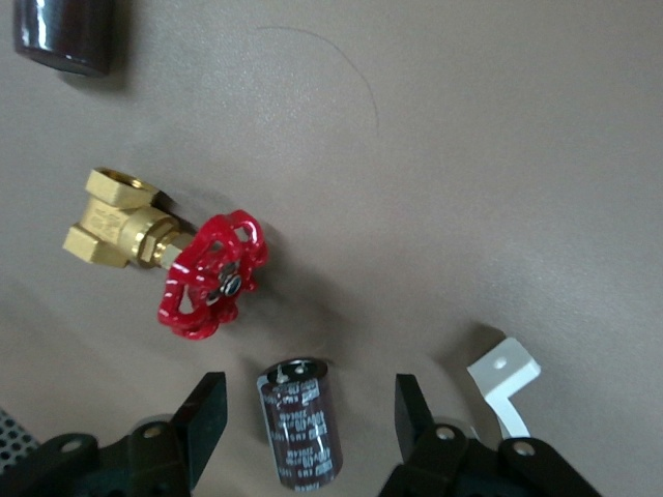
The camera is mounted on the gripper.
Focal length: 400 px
Quick sanity check: the point at (174, 301) more than 31 centimeters out from the camera?
No.
Quick sanity check: the point at (168, 16) more than 30 centimeters out from the camera?
No.
Quick sanity check: the dark cylindrical electrolytic capacitor located at (301, 422) more than 20 centimeters out from the camera?
No.
Quick sanity check: the point at (336, 59) more than 31 centimeters out from the camera?
No.
Quick sanity check: the point at (90, 359) more than 8 centimeters out from the camera?
Yes.
